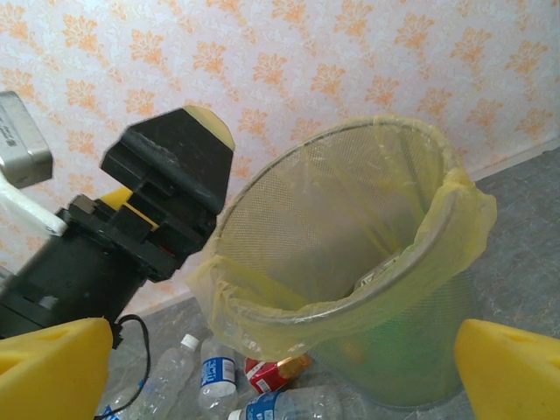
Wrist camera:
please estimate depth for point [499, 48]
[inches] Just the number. 20.6
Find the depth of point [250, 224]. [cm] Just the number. 43.5
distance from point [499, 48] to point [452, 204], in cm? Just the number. 42.0
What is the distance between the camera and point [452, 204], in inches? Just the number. 9.9
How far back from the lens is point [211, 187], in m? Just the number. 0.176
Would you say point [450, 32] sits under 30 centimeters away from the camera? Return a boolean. false
